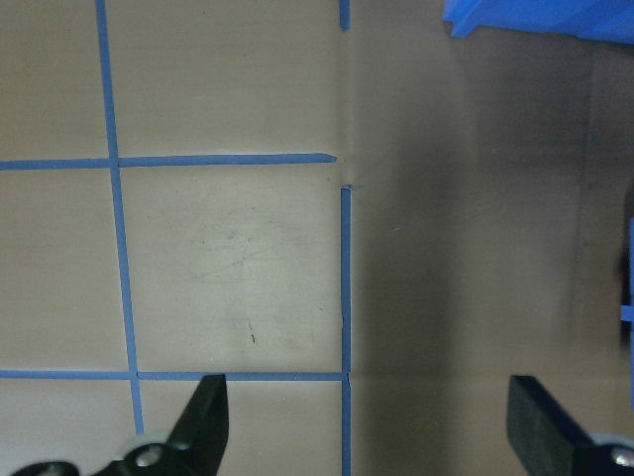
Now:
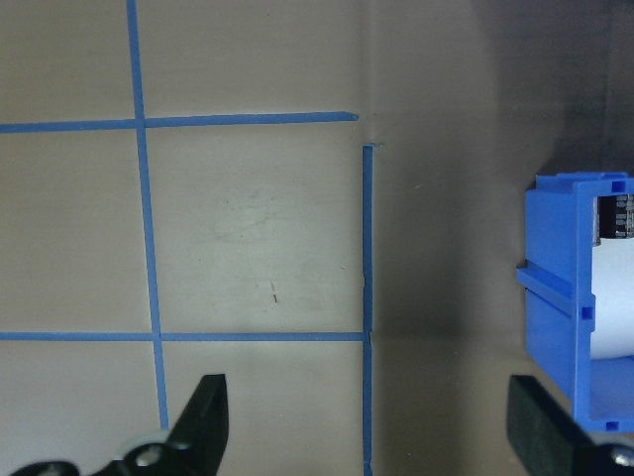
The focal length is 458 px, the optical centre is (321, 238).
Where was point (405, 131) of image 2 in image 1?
[384, 173]
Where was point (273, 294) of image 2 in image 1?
[251, 334]
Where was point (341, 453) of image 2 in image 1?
out of view
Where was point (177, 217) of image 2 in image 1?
[153, 257]
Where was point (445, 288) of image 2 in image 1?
[423, 329]
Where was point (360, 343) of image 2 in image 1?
[338, 383]
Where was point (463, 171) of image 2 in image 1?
[441, 213]
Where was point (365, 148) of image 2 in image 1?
[343, 190]
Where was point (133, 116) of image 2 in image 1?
[106, 155]
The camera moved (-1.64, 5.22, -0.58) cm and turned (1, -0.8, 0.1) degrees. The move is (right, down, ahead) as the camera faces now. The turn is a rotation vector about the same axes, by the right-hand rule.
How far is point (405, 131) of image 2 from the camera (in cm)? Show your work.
Same point in image 1: (384, 173)
Lens distortion: small
Without the rotation = (384, 173) rotated by (-1, 0.8, -0.1) degrees = (390, 181)
Shift in y = 181 − 131 = 50 px
Pixels from centre = 181 − 238 = -57 px
Depth = (focal length × move down − pixels from centre × move ahead) ÷ shift = (458 × 5.22 − (-57) × (-0.58)) ÷ 50 = (2390.76 − 33.06) ÷ 50 = 2357.7 ÷ 50 = 47.2 cm
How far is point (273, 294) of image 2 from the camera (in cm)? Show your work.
Same point in image 1: (251, 334)
Lens distortion: small
Without the rotation = (251, 334) rotated by (-1, 0.8, -0.1) degrees = (257, 342)
Shift in y = 342 − 294 = 48 px
Pixels from centre = 342 − 238 = 104 px
Depth = (focal length × move down − pixels from centre × move ahead) ÷ shift = (458 × 5.22 − 104 × (-0.58)) ÷ 48 = (2390.76 − (-60.32)) ÷ 48 = 2451.08 ÷ 48 = 51.1 cm
